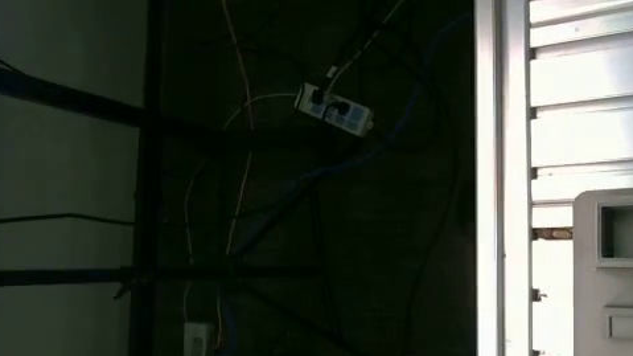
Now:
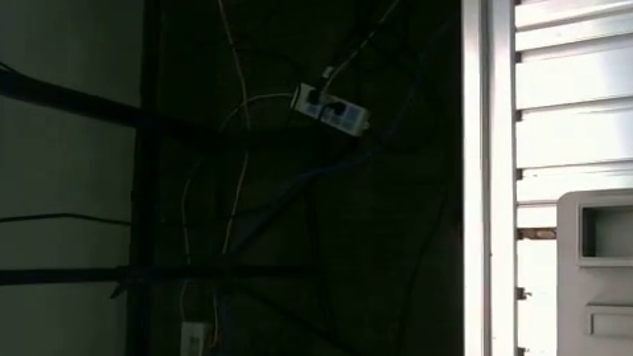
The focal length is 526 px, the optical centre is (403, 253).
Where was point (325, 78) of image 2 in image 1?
[329, 78]
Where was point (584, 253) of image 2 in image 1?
[603, 254]
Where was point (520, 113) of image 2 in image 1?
[534, 110]
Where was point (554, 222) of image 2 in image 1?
[570, 222]
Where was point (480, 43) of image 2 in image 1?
[493, 39]
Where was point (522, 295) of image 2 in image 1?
[537, 297]
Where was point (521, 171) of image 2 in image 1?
[536, 170]
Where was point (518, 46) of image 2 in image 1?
[533, 43]
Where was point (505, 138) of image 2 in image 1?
[519, 136]
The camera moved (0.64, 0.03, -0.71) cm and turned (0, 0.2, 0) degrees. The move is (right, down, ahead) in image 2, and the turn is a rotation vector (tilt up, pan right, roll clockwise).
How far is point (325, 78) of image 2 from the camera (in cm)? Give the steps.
Same point in image 1: (329, 78)
Lens distortion: small
Corrected for the turn = (329, 78) rotated by (0, -0.2, 0) degrees = (327, 78)
Shift in x = 327 - 325 = 2 px, too small to triangulate
Depth by eye ~ 128.7 cm
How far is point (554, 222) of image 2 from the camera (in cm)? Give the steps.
Same point in image 1: (570, 222)
Lens distortion: small
Corrected for the turn = (570, 222) rotated by (0, -0.2, 0) degrees = (568, 222)
Shift in x = 568 - 554 = 14 px
Pixels from centre = 568 - 403 = 165 px
Depth = (focal length * move right - pixels from centre * move ahead) / shift = (526 * 0.64 - 165 * (-0.71)) / 14 = (336.64 - (-117.15)) / 14 = 453.79 / 14 = 32.4 cm
